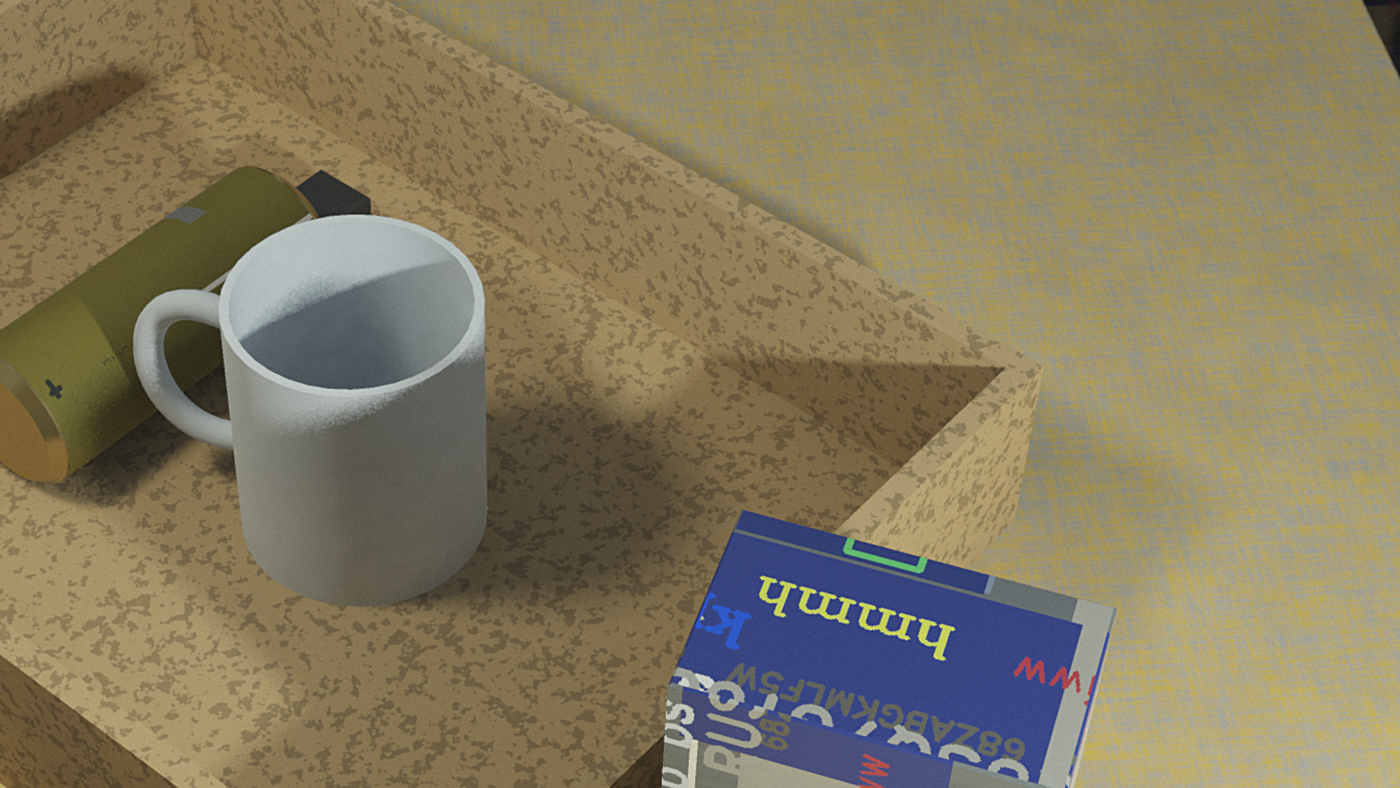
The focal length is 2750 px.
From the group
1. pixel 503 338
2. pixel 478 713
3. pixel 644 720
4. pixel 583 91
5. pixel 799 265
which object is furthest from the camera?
pixel 583 91

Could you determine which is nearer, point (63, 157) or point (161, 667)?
point (161, 667)

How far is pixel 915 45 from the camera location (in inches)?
44.66

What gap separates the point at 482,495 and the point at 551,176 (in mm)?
140

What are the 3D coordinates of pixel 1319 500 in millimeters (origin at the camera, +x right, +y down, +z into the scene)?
(217, 37, 964)

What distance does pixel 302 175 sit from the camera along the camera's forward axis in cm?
105.5

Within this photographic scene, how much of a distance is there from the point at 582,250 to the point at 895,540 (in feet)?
0.675

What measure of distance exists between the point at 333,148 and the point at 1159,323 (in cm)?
32.4

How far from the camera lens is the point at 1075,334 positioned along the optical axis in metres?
1.017

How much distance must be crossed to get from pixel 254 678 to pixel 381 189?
0.240m

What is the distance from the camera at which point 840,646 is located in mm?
689

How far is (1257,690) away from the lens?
35.53 inches

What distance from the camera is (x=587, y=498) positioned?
0.944 m

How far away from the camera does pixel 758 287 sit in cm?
95.6

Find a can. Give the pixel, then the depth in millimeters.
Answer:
[94, 319], 921 millimeters

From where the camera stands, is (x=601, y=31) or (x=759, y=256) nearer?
(x=759, y=256)

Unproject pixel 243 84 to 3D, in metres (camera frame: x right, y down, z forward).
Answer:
(-0.182, -0.123, 1.092)

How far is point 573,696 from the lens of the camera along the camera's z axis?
884mm
